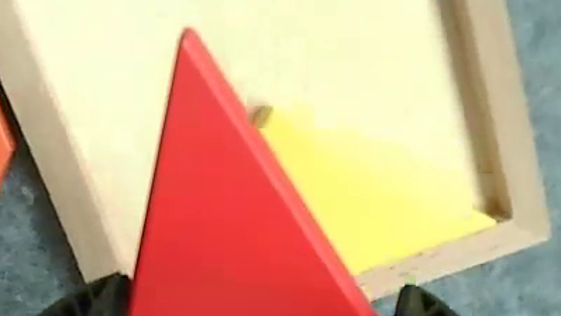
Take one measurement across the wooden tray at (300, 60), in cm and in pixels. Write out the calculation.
Actual size ≈ 12.0 cm
Edge pixels: (19, 120), (506, 18)
Size in pixels = √((506 - 19)² + (120 - 18)²) = 498 px
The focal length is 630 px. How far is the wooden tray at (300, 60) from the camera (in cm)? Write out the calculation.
Distance = focal length × actual size / size in pixels = 630 × 12.0 / 498 = 15.2 cm
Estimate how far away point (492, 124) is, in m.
0.16
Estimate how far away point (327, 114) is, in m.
0.16
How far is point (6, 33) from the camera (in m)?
0.15
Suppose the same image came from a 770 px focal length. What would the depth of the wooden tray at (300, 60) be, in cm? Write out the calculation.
Distance = focal length × actual size / size in pixels = 770 × 12.0 / 498 = 18.6 cm
